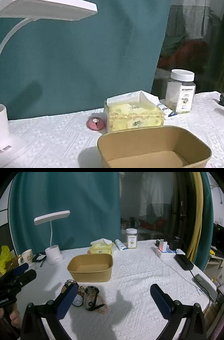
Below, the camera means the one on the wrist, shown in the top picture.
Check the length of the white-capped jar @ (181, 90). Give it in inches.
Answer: 4.8 in
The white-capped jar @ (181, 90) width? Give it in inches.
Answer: 3.2 in
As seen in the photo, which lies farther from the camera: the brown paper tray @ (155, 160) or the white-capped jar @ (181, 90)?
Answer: the white-capped jar
